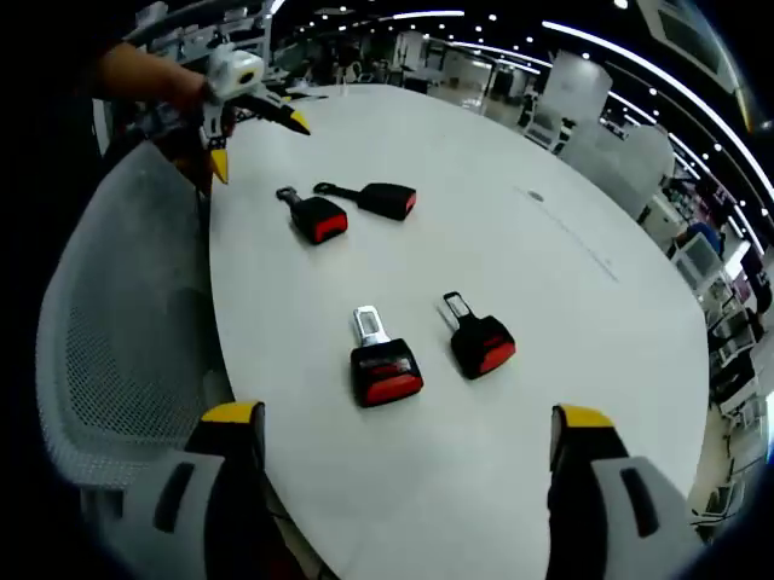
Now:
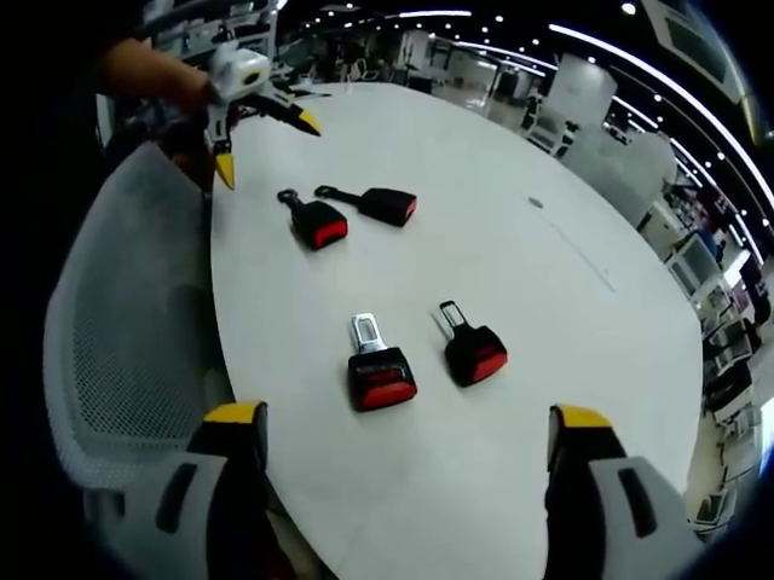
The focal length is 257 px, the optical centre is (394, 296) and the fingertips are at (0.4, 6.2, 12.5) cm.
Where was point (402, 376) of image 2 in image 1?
[407, 369]
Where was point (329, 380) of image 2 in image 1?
[331, 375]
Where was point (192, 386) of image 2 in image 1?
[192, 386]
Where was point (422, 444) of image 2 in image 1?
[430, 440]
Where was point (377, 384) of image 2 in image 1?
[381, 378]
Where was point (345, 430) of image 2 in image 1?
[348, 427]
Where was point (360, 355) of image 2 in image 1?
[363, 348]
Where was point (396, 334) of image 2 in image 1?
[399, 326]
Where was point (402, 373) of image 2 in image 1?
[407, 366]
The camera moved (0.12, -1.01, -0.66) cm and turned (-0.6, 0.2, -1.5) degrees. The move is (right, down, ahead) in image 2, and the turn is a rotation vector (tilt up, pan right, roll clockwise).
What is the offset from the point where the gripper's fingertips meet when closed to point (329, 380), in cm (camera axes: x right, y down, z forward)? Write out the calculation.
In image 1: (331, 375)
Lens distortion: small
Without the rotation = (331, 375) rotated by (0.6, -0.2, 1.5) degrees = (328, 370)
Disparity in y = 370 - 380 = -10 px
Pixels from centre = 370 - 296 = 74 px
Depth = (focal length · move down - pixels from centre · move ahead) / disparity = (257 · (-1.01) - 74 · (-0.66)) / (-10) = (-259.57 - (-48.84)) / (-10) = -210.73 / (-10) = 21.1 cm
Right of the camera ≈ -5.7 cm
Down from the camera ≈ 7.4 cm
From the fingertips = (right, down, depth) - fingertips = (-5.7, 7.4, 21.1) - (0.4, 6.2, 12.5) = (-6.1, 1.2, 8.6) cm
Between the fingers? no
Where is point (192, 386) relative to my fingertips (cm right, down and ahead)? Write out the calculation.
In image 1: (192, 386)
Lens distortion: too large to triangulate
Depth by eye ≈ 16.4 cm
Right of the camera ≈ -17.8 cm
Down from the camera ≈ 8.0 cm
From the fingertips = (right, down, depth) - fingertips = (-17.8, 8.0, 16.4) - (0.4, 6.2, 12.5) = (-18.2, 1.8, 3.9) cm
Between the fingers? no
